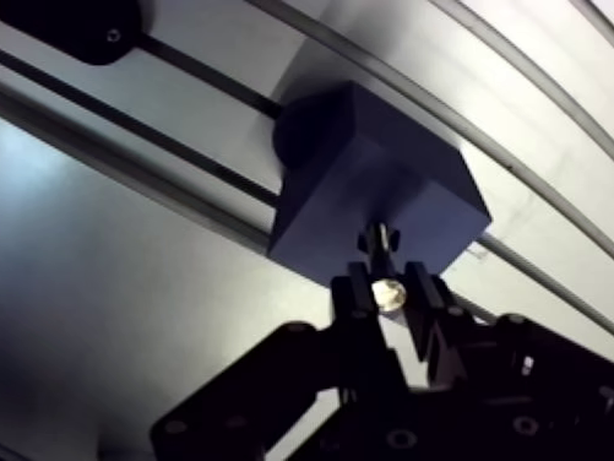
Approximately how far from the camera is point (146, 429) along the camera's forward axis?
1.415 feet

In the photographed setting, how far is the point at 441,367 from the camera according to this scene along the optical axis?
13.0cm

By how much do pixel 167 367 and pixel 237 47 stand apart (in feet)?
0.856

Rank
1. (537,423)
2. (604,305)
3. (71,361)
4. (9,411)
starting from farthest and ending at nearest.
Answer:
1. (9,411)
2. (71,361)
3. (604,305)
4. (537,423)

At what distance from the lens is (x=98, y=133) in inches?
10.29

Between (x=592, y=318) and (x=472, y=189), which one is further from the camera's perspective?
(x=592, y=318)

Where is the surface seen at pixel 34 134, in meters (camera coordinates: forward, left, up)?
(0.250, 0.167, 0.060)

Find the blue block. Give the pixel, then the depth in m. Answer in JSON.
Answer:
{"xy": [380, 184], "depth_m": 0.191}

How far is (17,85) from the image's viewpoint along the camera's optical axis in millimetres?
243

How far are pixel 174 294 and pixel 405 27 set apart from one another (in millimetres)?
226

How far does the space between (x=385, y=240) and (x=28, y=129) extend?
221 millimetres

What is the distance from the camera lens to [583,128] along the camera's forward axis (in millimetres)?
240

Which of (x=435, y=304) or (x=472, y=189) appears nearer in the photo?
(x=435, y=304)

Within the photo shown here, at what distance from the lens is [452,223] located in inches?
7.82

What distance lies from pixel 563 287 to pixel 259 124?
0.818 ft

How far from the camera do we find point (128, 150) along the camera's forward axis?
267mm

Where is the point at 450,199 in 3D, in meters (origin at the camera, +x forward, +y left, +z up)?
(0.193, -0.061, 0.013)

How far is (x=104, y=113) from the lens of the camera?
0.256 m
